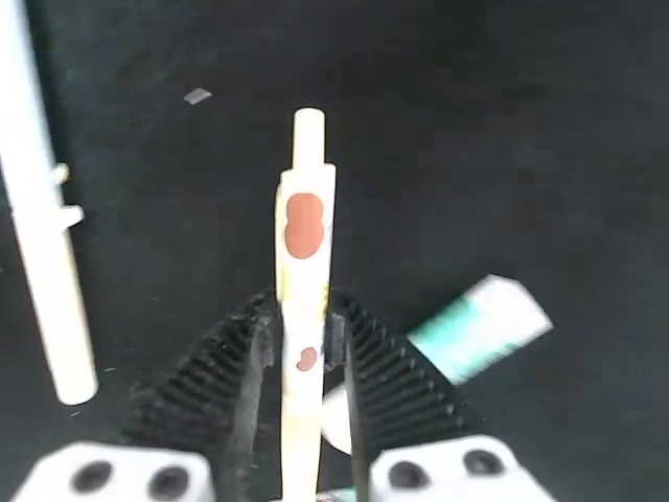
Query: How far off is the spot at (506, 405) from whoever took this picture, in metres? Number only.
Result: 0.184
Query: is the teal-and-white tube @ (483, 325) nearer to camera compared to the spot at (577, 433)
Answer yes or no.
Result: Yes
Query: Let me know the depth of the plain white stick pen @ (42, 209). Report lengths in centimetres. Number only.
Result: 14.5
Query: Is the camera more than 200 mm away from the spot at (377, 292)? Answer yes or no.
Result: No
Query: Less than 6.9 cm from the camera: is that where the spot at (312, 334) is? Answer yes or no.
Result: No
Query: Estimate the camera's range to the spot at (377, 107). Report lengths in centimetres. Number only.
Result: 14.6
